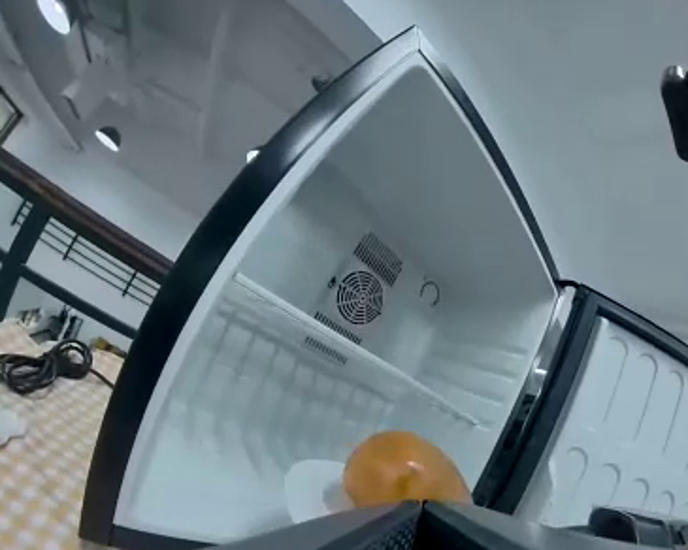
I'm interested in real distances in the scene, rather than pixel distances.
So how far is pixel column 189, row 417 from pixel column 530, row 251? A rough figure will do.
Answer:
49 centimeters
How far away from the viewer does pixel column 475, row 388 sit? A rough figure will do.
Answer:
37 centimeters
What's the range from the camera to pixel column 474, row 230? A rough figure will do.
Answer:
37 centimeters
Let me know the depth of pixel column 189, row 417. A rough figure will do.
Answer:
32 centimeters
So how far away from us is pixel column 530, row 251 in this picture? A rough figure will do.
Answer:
34 centimeters
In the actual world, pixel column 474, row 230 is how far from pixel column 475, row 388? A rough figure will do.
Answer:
24 centimeters
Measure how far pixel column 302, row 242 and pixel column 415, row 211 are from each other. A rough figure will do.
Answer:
16 centimeters
